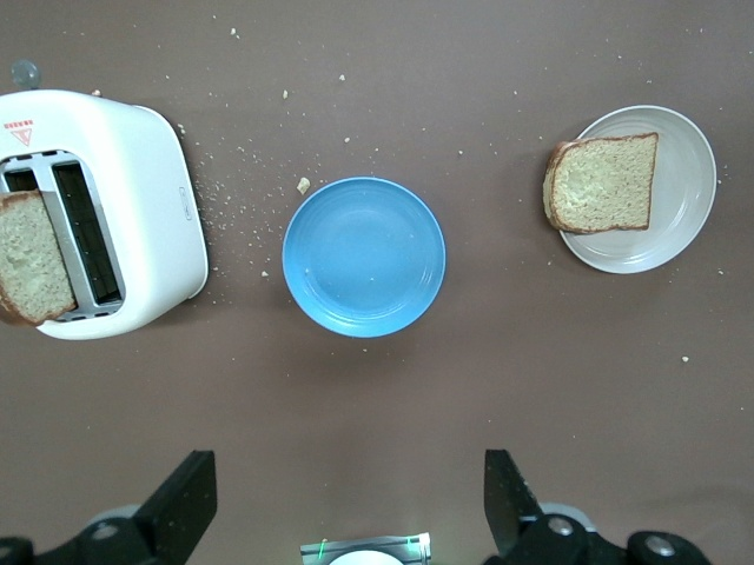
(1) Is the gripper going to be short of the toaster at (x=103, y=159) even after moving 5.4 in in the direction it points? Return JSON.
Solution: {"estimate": true}
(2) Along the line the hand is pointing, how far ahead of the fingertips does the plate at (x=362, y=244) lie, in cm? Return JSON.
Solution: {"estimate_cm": 41.5}
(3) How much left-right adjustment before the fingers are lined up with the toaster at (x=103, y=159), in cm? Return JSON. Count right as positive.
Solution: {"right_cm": -23.0}
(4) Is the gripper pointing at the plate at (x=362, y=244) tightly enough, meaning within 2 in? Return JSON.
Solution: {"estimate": false}
